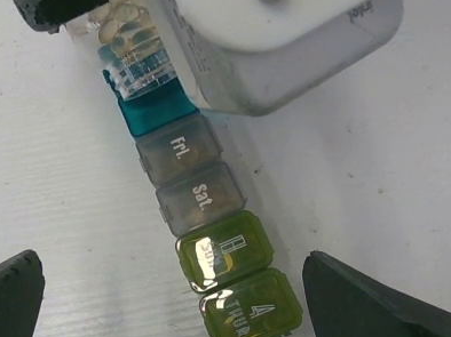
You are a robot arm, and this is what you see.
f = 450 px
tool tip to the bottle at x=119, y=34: 11.5 centimetres
